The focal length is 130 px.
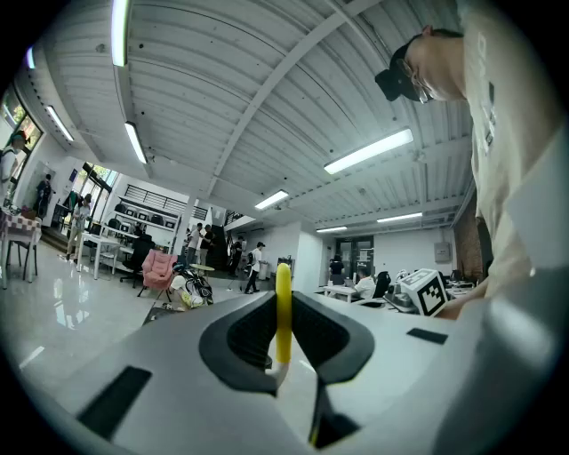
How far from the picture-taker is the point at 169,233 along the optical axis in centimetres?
322.1

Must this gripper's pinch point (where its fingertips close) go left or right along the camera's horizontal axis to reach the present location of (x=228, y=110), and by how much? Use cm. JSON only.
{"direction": "left", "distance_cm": 75.6}

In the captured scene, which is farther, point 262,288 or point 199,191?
point 262,288

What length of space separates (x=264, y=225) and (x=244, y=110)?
200.62 inches

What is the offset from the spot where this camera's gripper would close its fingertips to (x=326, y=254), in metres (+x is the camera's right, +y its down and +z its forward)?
(1.880, 1.157, 5.588)

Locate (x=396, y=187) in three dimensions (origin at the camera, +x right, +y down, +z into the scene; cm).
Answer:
(242.8, -87.3, 234.4)

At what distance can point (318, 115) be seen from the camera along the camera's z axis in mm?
1366

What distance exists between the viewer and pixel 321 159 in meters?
2.122

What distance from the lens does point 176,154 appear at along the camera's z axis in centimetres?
216.5

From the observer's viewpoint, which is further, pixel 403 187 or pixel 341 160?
pixel 403 187

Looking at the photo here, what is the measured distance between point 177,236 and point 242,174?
260.2 cm

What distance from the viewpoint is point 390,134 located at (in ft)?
3.387

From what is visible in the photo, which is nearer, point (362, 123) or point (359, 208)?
point (362, 123)

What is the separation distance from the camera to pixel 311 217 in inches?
189.88

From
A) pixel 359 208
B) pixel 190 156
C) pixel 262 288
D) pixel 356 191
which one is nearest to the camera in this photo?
pixel 190 156

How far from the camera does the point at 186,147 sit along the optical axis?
2002 millimetres

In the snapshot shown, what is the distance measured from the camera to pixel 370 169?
2024 mm

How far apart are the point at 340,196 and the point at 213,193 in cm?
365.6

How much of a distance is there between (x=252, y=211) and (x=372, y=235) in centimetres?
497.0

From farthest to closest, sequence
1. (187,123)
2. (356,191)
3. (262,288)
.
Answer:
(262,288), (356,191), (187,123)

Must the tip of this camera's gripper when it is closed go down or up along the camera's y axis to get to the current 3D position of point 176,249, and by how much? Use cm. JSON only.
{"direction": "down", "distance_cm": 57.0}

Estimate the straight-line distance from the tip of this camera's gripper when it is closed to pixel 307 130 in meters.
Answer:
2.081

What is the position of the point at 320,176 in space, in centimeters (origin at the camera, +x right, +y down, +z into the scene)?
(74.0, -103.2, 256.7)

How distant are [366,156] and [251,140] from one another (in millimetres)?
1707

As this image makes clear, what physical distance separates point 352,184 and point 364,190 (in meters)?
0.550

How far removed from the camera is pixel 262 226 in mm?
6400

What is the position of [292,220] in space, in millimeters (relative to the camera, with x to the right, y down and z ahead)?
(355, -253, 5237)
